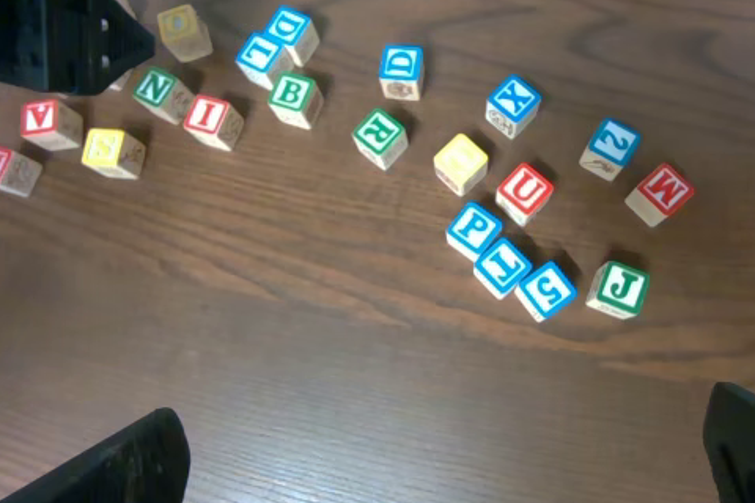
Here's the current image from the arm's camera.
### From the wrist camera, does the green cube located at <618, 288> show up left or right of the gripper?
right

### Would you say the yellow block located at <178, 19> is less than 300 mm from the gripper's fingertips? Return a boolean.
false

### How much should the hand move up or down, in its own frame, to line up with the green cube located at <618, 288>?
down 3.7 in

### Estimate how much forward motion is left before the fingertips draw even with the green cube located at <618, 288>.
about 9.3 in

